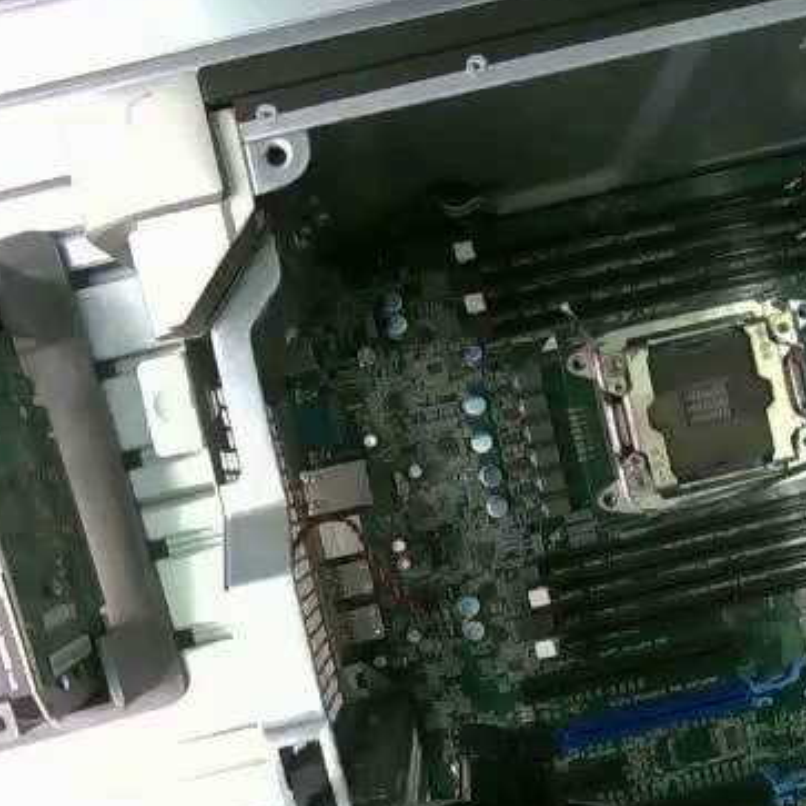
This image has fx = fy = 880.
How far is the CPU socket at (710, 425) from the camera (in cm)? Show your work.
Physical size ≈ 7.4 cm
Opposite edges: (686, 313), (726, 493)
Apparent size = √((726 - 686)² + (493 - 313)²) = 184 px
Depth = focal length · physical size / apparent size = 880 · 7.4 / 184 = 35.4 cm
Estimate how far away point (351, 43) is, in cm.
20.0
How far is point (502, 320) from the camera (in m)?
0.35
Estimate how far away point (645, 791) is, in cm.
35.8
